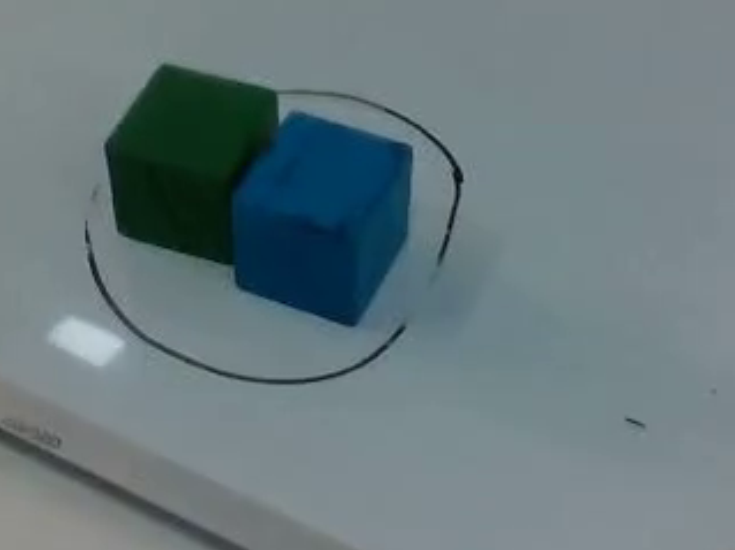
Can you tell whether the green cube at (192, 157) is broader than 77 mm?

No.

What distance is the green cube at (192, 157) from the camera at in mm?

Close to 488 mm.

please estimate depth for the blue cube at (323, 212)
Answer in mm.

The blue cube at (323, 212) sits about 467 mm away.

